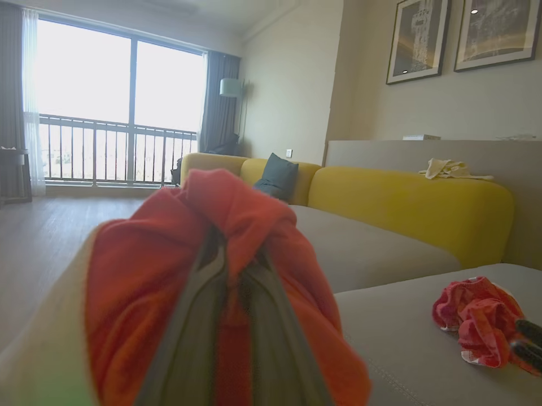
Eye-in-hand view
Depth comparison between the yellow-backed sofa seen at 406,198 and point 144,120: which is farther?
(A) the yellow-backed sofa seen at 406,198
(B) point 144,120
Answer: B
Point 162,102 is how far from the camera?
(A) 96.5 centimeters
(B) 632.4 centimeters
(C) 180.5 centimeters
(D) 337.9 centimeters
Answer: D
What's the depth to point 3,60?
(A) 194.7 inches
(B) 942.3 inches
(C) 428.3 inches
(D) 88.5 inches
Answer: D
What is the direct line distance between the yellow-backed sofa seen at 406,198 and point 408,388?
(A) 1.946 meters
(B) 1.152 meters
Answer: B
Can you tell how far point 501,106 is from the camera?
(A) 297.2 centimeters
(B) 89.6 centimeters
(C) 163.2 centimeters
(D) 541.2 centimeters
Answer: C
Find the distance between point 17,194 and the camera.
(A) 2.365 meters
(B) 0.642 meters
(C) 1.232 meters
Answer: A
